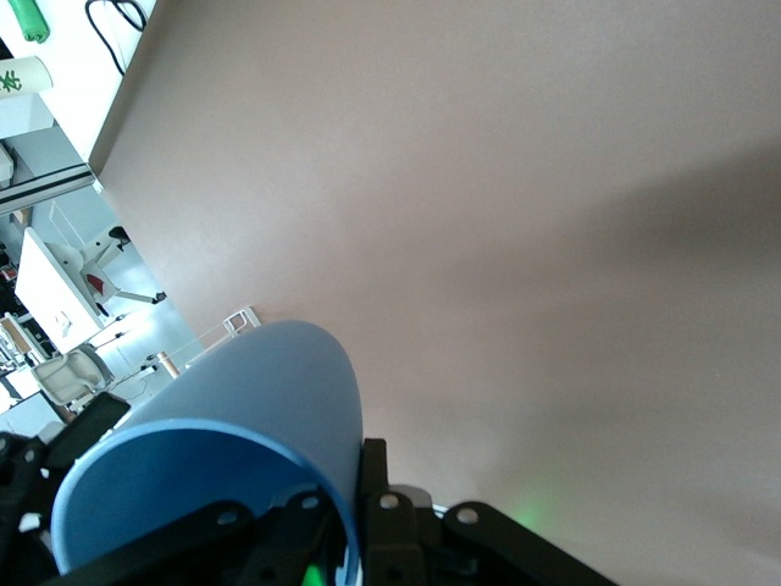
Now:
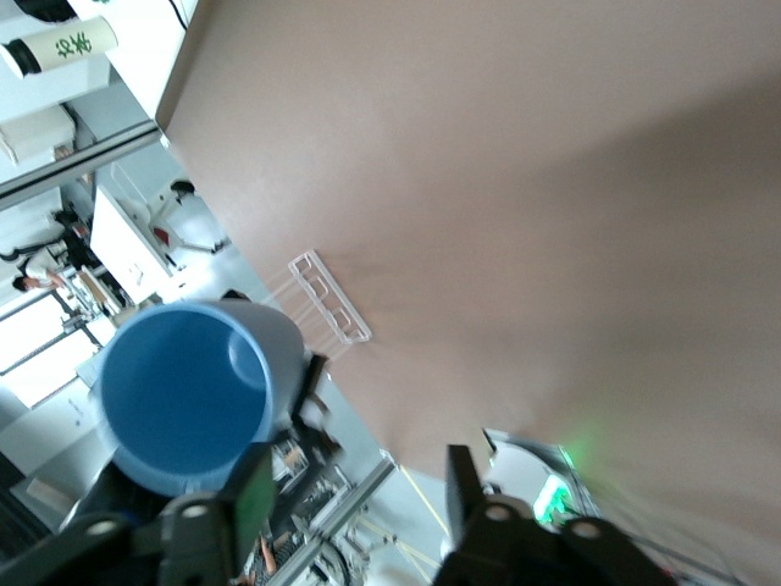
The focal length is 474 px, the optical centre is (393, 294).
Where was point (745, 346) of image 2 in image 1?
[683, 422]
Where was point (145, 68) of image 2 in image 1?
[82, 111]
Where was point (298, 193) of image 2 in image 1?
[234, 247]
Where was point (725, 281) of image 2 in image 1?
[661, 355]
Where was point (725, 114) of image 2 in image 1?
[654, 189]
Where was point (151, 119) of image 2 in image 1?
[85, 162]
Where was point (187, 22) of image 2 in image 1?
[124, 68]
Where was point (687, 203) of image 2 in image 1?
[622, 275]
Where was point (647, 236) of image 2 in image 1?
[584, 307]
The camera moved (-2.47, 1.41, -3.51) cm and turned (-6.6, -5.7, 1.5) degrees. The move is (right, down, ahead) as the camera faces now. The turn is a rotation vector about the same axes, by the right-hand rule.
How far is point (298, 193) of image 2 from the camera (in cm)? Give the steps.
Match in image 1: (234, 247)
Lens distortion: small
Corrected for the turn = (234, 247) rotated by (6.6, 5.7, -1.5) degrees = (281, 197)
Shift in x = 281 - 298 = -17 px
Pixels from centre = 281 - 393 = -112 px
Depth = (focal length · move right - pixels from centre · move ahead) / shift = (474 · (-2.47) - (-112) · (-3.51)) / (-17) = (-1170.78 - 393.12) / (-17) = -1563.9 / (-17) = 92.0 cm
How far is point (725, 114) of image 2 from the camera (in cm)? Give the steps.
Match in image 1: (654, 189)
Lens distortion: small
Corrected for the turn = (654, 189) rotated by (6.6, 5.7, -1.5) degrees = (726, 113)
Shift in x = 726 - 725 = 1 px, too small to triangulate
Depth ≈ 37.7 cm
